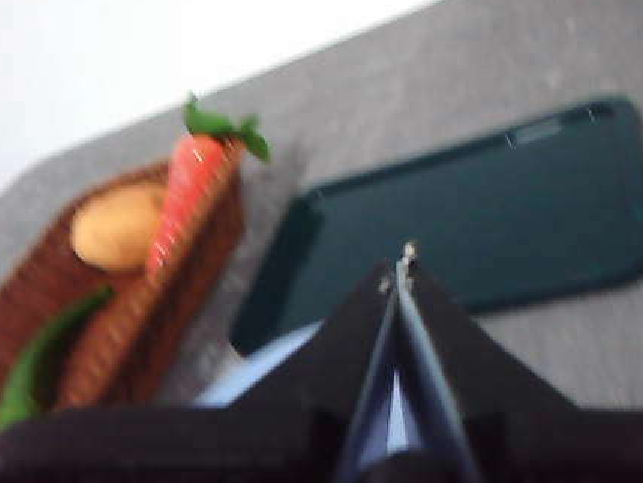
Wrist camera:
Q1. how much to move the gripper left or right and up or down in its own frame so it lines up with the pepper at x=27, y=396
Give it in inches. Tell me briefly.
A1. The gripper should go 9.2 inches left and 9.1 inches down.

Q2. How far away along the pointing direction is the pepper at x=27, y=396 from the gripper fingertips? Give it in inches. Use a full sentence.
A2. The fingertips would draw level with the pepper at x=27, y=396 after a forward move of 9.5 inches.

